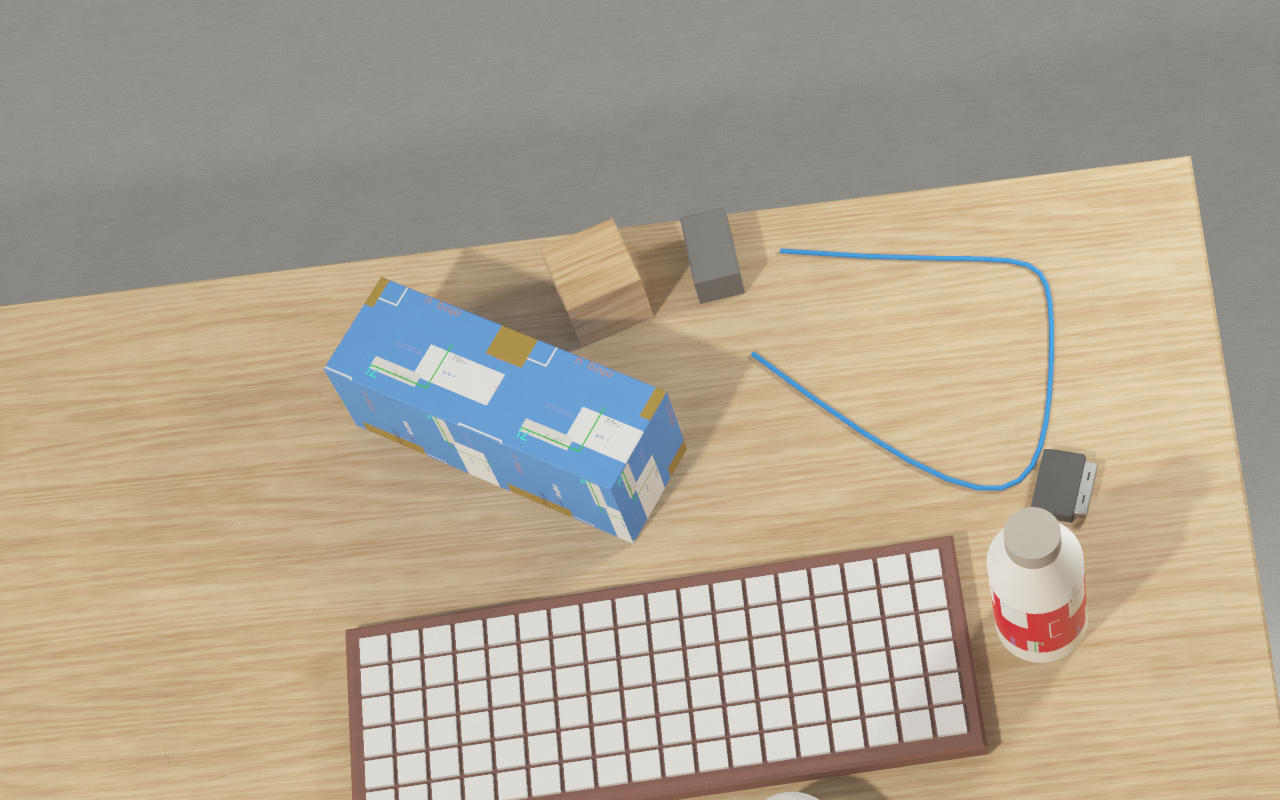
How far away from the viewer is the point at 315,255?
2603 mm

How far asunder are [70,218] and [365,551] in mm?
1173

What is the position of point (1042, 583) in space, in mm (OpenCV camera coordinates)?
(213, 97, 1421)

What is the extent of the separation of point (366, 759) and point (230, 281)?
1.154 ft

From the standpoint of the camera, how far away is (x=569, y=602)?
1.552m

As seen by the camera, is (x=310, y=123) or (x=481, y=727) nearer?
(x=481, y=727)

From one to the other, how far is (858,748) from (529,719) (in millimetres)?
188

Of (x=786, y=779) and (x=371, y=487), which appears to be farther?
(x=371, y=487)

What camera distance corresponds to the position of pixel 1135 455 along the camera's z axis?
154.9 centimetres

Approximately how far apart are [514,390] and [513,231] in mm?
1036

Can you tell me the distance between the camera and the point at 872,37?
2608 mm

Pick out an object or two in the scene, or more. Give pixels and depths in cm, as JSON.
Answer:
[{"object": "block", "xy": [712, 255], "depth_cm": 162.8}]

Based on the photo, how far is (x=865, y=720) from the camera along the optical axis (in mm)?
1488

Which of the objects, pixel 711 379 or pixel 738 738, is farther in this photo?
pixel 711 379

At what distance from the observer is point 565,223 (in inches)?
101.19

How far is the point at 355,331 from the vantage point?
5.217 feet

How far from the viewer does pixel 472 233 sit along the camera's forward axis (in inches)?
101.70

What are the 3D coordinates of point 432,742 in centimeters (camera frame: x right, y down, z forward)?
(-11.8, 19.4, 152.3)
